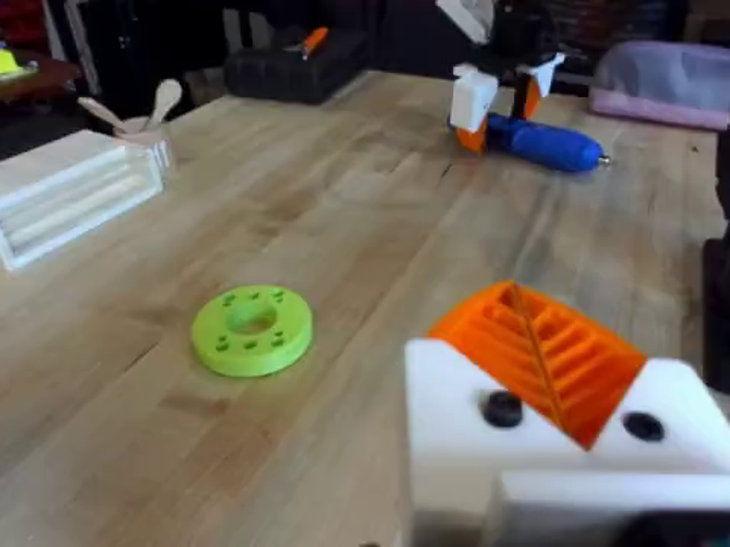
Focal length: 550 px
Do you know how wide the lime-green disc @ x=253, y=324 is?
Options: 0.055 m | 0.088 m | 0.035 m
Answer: 0.088 m
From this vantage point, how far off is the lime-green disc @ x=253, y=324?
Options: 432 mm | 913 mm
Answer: 432 mm
